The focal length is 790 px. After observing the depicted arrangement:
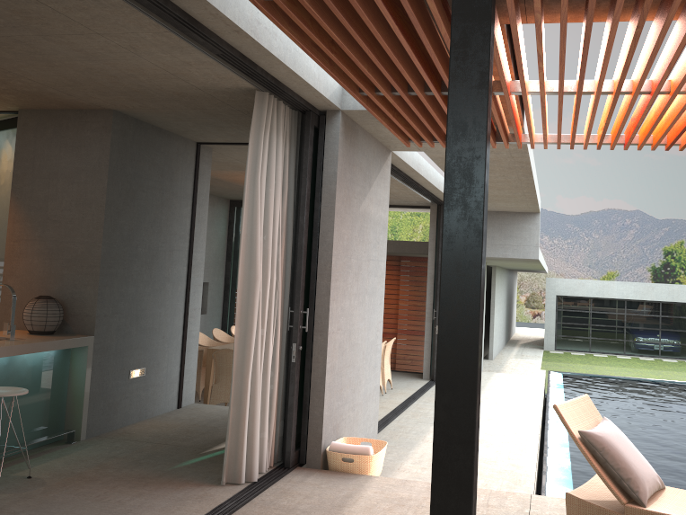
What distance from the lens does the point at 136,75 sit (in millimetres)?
5836

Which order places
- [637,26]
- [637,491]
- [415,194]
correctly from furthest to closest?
[415,194], [637,491], [637,26]

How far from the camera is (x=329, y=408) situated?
22.2 feet

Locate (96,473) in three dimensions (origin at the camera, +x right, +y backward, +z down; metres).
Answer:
(-1.83, -6.08, 1.60)

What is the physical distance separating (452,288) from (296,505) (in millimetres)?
3652

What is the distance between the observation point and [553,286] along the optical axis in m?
30.7

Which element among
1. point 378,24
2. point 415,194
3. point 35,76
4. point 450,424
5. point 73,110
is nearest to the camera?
point 450,424

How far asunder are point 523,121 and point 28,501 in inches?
186

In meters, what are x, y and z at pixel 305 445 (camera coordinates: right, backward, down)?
(-0.30, -6.66, 1.53)

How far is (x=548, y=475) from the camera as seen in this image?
811 centimetres

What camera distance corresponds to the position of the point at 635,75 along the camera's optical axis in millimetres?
4683

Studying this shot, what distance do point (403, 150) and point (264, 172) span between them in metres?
2.91

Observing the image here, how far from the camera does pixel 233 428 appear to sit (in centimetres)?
598

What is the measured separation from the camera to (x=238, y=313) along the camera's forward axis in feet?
19.7

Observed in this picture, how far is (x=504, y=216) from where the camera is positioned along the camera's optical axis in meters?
15.8

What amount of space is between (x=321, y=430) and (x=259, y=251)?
5.36 feet

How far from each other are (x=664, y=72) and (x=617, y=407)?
9.55 metres

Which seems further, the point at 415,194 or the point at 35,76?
the point at 415,194

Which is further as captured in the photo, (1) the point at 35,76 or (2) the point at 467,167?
(1) the point at 35,76

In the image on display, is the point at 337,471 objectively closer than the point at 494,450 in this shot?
Yes

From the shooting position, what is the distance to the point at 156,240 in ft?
26.8

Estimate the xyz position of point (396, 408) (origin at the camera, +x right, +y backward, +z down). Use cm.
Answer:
(76, -1144, 213)

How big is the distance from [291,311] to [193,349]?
295 cm
